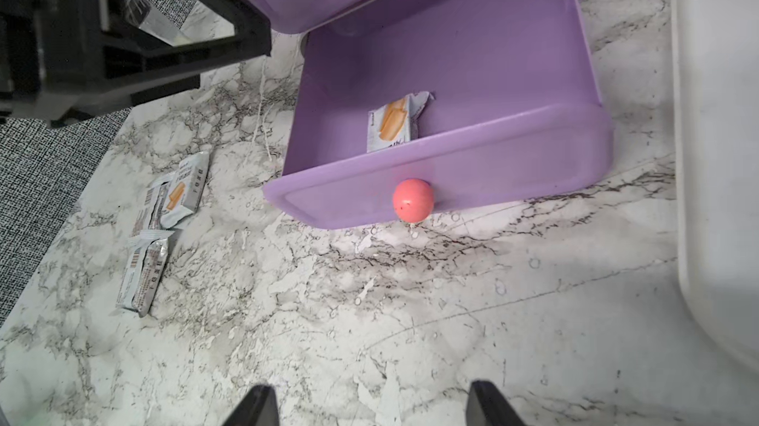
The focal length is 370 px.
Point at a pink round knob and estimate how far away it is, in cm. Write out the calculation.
Position in the image: (414, 197)
Opposite edges: (413, 179), (413, 222)
Apparent size = 222 - 179 = 43 px
Physical size ≈ 2.3 cm
Depth = focal length × physical size / apparent size = 370 × 2.3 / 43 = 19.8 cm
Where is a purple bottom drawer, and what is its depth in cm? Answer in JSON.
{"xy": [473, 35], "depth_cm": 28.6}
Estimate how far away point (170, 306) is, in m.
0.361
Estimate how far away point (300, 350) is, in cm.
25.8
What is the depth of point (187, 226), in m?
0.411
